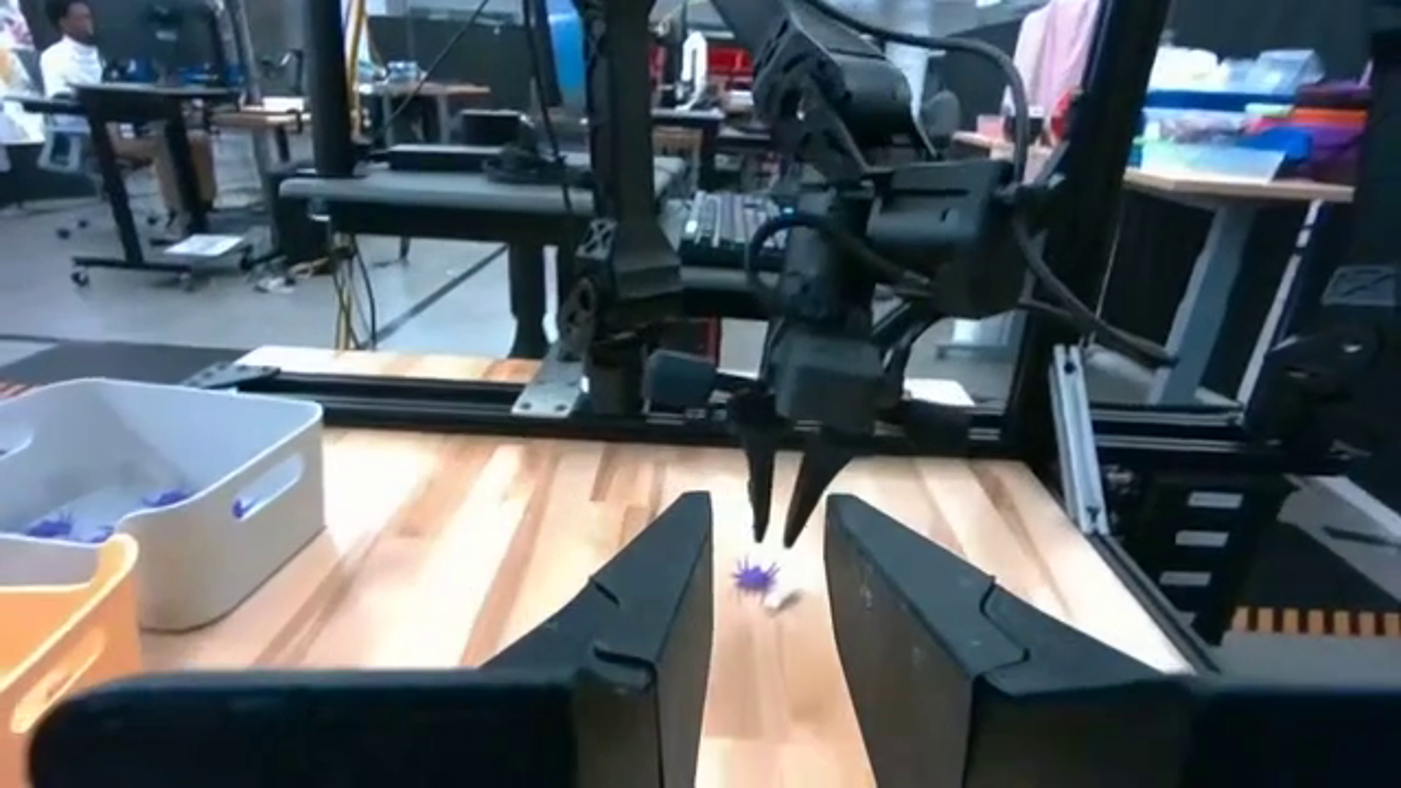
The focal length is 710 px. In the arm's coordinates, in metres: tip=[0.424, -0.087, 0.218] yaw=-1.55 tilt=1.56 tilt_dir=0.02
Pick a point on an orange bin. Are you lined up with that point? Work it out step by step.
Orange bin: pixel (71, 635)
Spot straight below the gripper: below the picture
Gap right in the picture: about -0.247 m
Gap up in the picture: about 0.128 m
Picture right, in the arm's axes = (cos(yaw), sin(yaw)) = (cos(-1.55), sin(-1.55)) = (0.021, -1.000)
Picture up, in the arm's axes = (-sin(yaw), cos(yaw)) = (1.000, 0.021)
Move = gap right * picture right + gap up * picture up = -0.247 * (0.021, -1.000) + 0.128 * (1.000, 0.021) = (0.123, 0.250) m
Goal = tip + move = (0.424, -0.087) + (0.123, 0.250) = (0.547, 0.163) m
Length of the move = sqrt(0.123^2 + 0.250^2) = 0.279 m
Lined up (within 0.02 m)? 0.279 >= 0.02, so no
